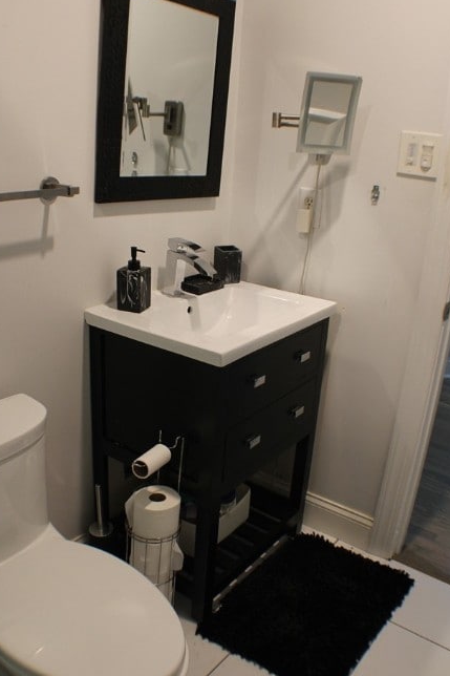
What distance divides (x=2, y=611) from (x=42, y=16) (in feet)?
4.26

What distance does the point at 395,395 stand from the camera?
198 cm

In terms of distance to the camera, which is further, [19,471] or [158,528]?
[158,528]

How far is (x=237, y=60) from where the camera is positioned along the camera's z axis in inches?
80.5

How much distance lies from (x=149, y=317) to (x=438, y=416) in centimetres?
205

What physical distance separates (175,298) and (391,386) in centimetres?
74

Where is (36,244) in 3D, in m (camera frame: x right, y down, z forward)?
(-0.47, -0.23, 1.56)

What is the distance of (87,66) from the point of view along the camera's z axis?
1.57m

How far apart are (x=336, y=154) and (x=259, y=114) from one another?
12.6 inches

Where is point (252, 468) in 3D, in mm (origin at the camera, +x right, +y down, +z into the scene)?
(77, 368, 1760)

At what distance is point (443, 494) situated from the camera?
2.50 m

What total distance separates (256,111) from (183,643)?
1591 mm

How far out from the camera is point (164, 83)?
1790mm

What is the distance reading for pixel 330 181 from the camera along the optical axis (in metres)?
1.95

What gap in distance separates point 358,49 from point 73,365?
1.23 m

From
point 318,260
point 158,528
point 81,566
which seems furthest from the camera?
point 318,260

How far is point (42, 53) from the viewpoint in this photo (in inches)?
57.5

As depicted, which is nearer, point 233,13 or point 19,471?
point 19,471

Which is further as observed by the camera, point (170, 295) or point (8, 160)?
point (170, 295)

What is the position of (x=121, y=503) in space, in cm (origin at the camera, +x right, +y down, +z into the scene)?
(-35, 55, 209)

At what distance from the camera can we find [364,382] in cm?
204

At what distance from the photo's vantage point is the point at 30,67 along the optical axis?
1.44 metres

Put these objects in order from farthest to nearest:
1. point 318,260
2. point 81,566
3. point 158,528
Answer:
1. point 318,260
2. point 158,528
3. point 81,566
